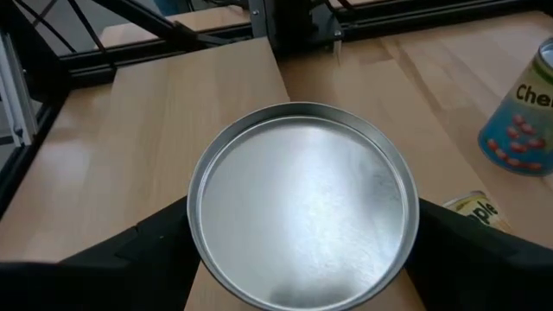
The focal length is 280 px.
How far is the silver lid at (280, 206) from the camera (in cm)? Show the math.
Real span ≈ 6.9 cm
Edge pixels: (188, 206), (417, 206)
Span in pixels = 417 - 188 = 229 px
Depth = focal length * real span / span in pixels = 280 * 6.9 / 229 = 8.4 cm
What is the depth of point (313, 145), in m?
0.098
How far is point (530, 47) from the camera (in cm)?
35.7
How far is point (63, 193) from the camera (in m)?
0.297
